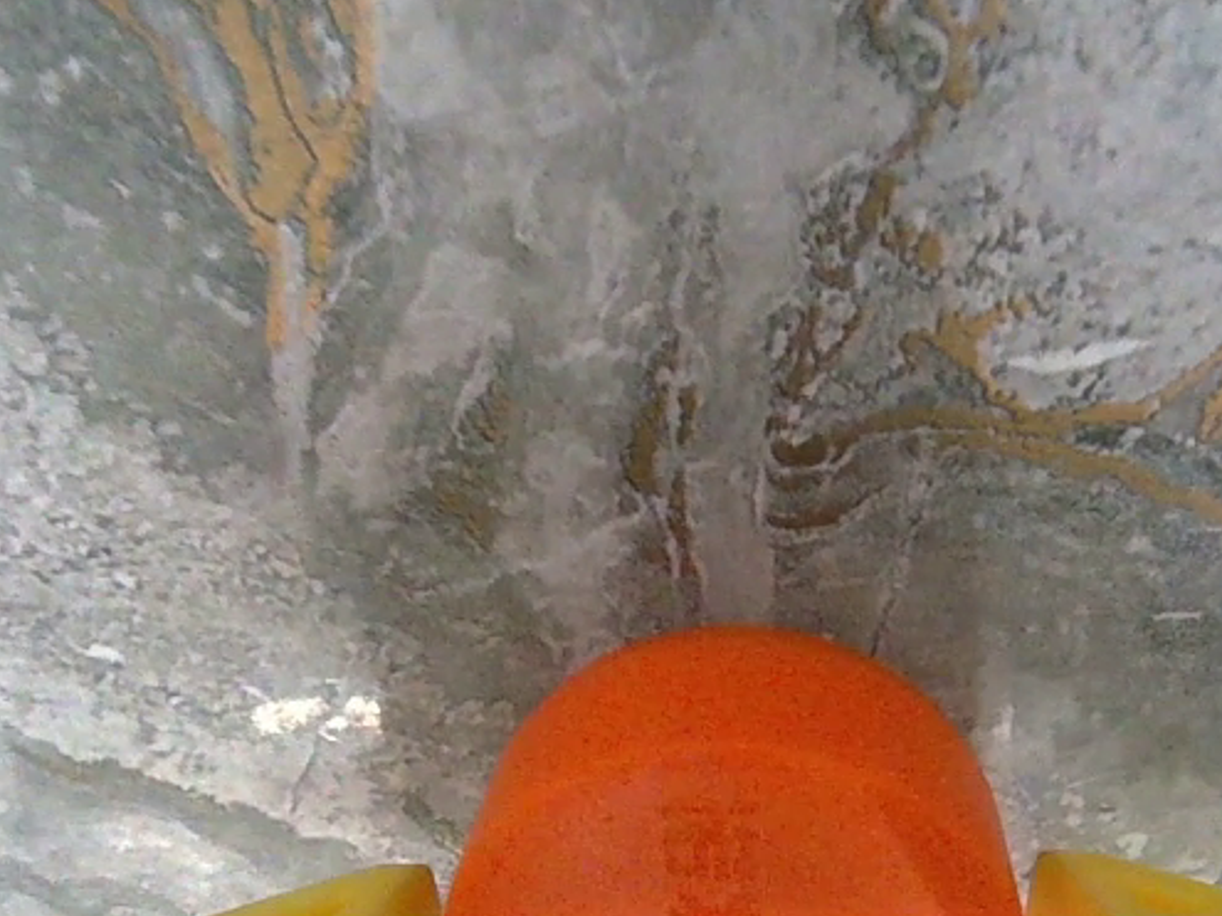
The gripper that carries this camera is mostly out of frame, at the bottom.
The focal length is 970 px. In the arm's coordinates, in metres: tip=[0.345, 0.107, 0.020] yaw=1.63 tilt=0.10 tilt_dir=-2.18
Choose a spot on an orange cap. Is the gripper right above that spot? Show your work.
Orange cap: at (734, 885)
Going straight down, the gripper lands at: (735, 904)
Error right in the image: about 0.001 m
Error up in the image: about 0.014 m
Image right, in the arm's axes = (cos(yaw), sin(yaw)) = (cos(1.63), sin(1.63)) = (-0.059, 0.998)
Image up, in the arm's axes = (-sin(yaw), cos(yaw)) = (-0.998, -0.059)
Move = error right * image right + error up * image up = 0.001 * (-0.059, 0.998) + 0.014 * (-0.998, -0.059) = (-0.014, 0.000) m
Goal = tip + move = (0.345, 0.107) + (-0.014, 0.000) = (0.331, 0.107) m
Length of the move = sqrt((-0.014)^2 + 0.000^2) = 0.014 m
Lined up (within 0.02 m)? 0.014 < 0.02, so yes
